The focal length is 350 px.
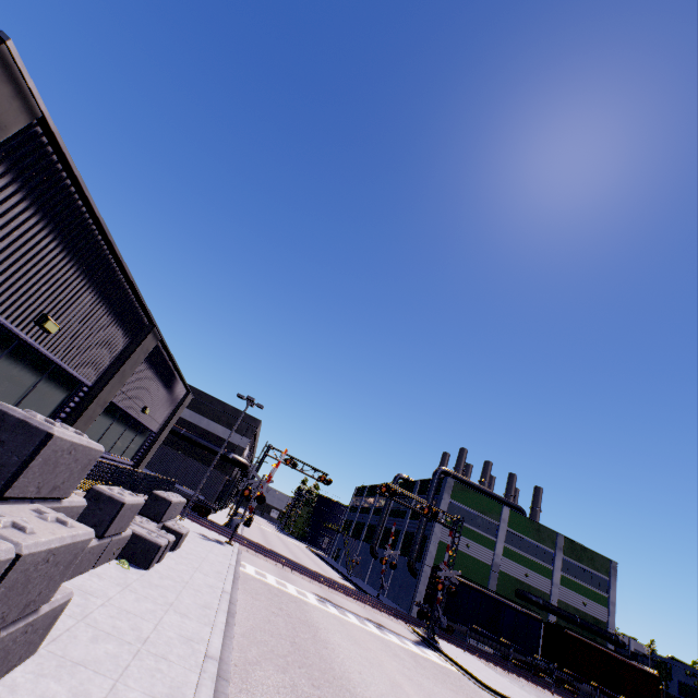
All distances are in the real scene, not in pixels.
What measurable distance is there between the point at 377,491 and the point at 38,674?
27.9 m

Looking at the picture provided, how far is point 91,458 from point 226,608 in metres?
8.21

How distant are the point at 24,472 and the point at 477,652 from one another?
39617 mm

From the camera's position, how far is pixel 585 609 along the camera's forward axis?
4147 cm

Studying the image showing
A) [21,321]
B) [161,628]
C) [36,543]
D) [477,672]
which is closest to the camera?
[36,543]

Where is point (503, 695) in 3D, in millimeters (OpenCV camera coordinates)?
(8360, 18759, 18906)

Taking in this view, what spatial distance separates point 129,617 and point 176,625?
1.23 metres

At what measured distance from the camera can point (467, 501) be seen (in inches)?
1683

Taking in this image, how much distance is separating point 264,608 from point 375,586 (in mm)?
39638

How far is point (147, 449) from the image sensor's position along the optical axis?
55.6 ft

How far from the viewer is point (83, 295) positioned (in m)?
7.96

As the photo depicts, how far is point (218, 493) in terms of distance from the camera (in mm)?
32062

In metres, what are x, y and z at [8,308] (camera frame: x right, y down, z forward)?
(-6.20, -0.74, 6.35)

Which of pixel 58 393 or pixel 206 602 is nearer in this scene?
pixel 58 393

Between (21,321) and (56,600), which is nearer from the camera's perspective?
(56,600)

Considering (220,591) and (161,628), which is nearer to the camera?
(161,628)

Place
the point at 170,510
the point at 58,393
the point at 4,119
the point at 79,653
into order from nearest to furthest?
1. the point at 4,119
2. the point at 79,653
3. the point at 58,393
4. the point at 170,510

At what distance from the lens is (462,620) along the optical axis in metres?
32.9

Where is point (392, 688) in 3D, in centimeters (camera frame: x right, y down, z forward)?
(151, 1190, 1223)

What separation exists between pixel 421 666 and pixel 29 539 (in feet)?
68.4

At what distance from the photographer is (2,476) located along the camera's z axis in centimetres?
441

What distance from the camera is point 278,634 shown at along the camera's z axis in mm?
12180

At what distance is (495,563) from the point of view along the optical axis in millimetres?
40562
